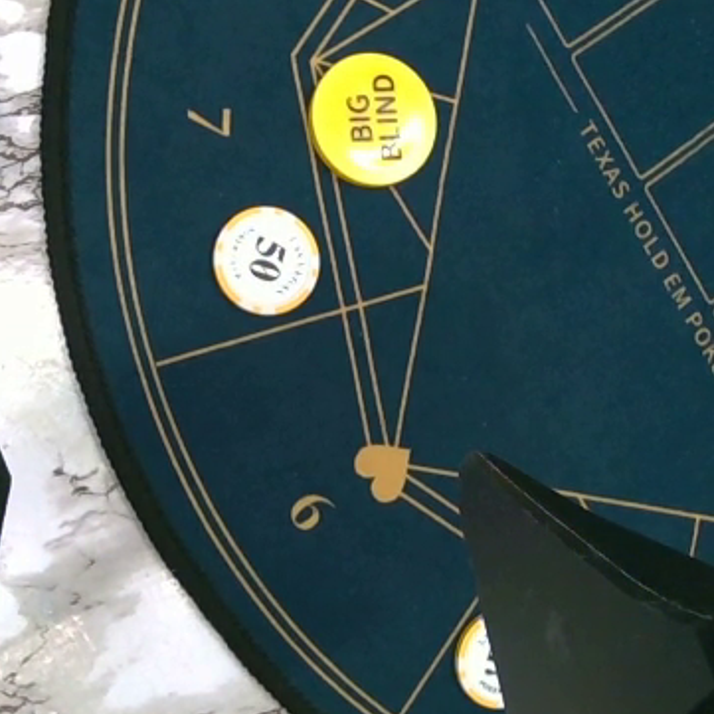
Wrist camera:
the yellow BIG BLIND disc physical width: 5.0 centimetres
